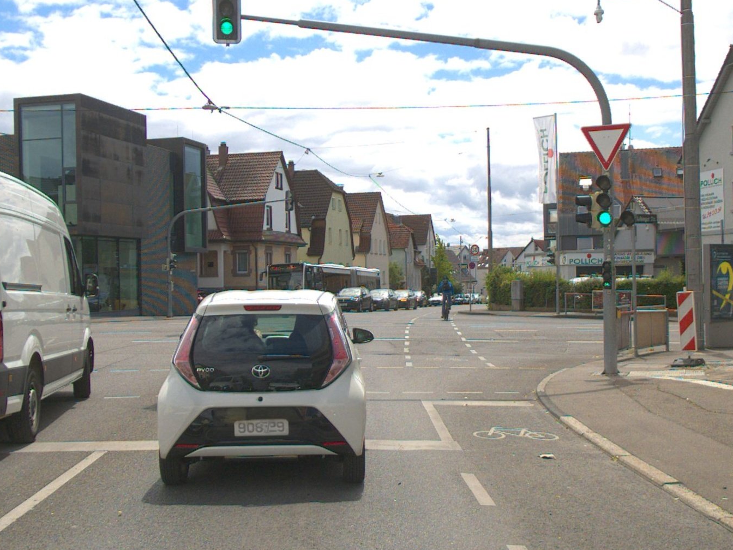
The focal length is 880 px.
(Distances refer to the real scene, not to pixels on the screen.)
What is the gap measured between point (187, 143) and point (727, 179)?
29.5 meters

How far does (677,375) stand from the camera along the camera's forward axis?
14.0 metres

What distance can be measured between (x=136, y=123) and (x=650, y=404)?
127 ft

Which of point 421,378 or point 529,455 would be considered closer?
point 529,455

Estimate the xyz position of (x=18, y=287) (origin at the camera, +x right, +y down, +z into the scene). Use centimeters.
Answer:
(-323, 11, 818)

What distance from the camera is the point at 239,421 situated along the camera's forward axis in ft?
21.1

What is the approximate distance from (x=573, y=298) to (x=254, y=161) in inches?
1126

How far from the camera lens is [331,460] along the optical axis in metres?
6.37

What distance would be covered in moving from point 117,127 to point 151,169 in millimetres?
4425

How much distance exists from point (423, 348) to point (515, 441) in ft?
42.2

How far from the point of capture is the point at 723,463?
24.5 ft

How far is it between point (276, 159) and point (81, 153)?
24.6 m

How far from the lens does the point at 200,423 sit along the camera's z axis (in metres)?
6.33

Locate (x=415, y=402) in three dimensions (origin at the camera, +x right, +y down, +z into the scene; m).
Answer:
(0.65, 1.61, 11.61)

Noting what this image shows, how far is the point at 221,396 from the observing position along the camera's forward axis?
6447 millimetres

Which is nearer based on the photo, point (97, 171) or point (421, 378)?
point (421, 378)

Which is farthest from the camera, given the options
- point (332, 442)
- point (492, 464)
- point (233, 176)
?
point (233, 176)

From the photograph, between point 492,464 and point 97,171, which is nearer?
point 492,464

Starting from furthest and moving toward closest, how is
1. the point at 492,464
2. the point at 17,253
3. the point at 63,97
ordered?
the point at 63,97
the point at 17,253
the point at 492,464

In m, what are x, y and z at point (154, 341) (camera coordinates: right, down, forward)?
(-5.70, 1.69, 23.66)

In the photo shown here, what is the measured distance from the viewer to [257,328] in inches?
298

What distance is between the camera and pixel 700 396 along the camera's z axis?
10996 mm

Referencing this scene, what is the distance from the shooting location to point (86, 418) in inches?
408
